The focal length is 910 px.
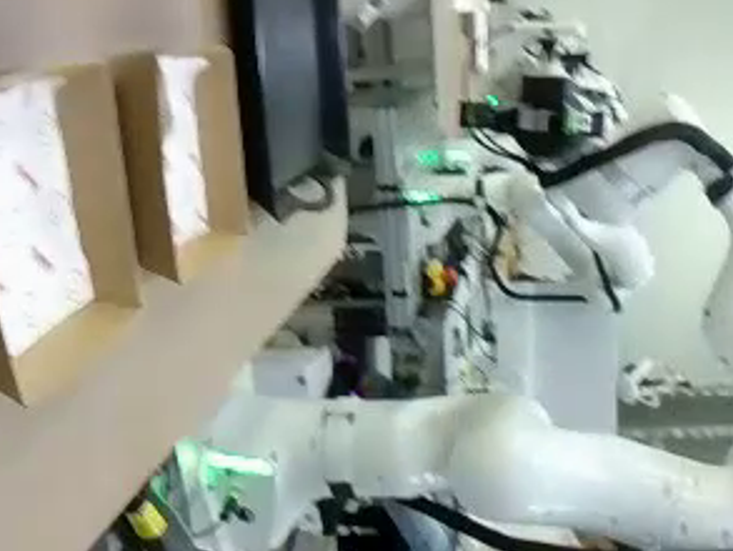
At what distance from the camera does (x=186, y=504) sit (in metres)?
0.92

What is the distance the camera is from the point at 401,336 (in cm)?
278.3

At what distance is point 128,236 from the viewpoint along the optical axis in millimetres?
511

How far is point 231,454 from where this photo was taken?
0.99 metres

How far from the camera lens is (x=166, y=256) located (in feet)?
1.85

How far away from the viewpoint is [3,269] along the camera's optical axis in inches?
16.71

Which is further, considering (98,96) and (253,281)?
(253,281)

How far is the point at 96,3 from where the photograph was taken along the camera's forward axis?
0.51 meters

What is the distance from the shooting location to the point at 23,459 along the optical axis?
43.5 centimetres

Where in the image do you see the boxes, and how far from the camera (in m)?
(28, 211), 0.449 m

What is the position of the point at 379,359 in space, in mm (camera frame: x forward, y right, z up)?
(2984, 41, -277)

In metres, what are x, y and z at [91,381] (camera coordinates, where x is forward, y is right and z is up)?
(0.506, -0.159, -0.061)

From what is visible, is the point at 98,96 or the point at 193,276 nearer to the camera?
the point at 98,96

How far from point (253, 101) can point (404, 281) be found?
1.80 metres

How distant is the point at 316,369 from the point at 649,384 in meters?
2.16

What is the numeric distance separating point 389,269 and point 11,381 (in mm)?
2130

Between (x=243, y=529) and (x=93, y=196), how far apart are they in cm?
63.1

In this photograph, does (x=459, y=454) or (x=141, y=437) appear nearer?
(x=141, y=437)
